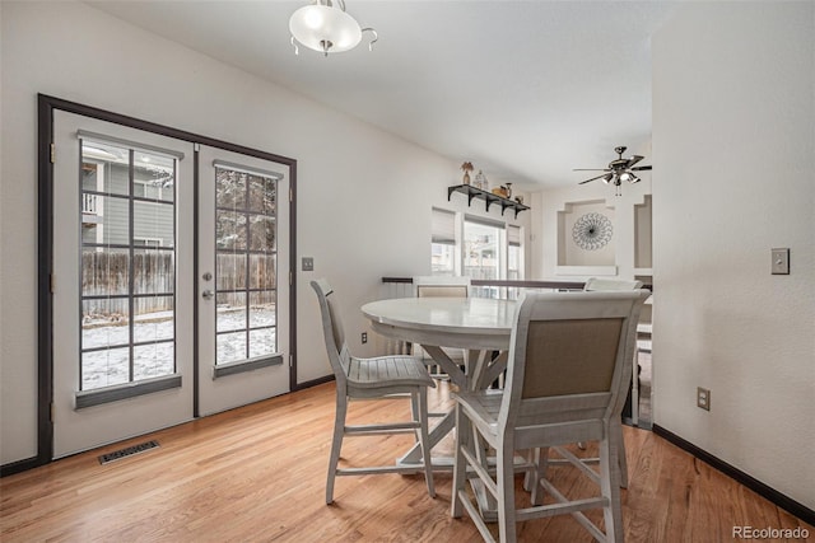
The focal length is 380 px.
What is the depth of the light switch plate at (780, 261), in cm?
166.0
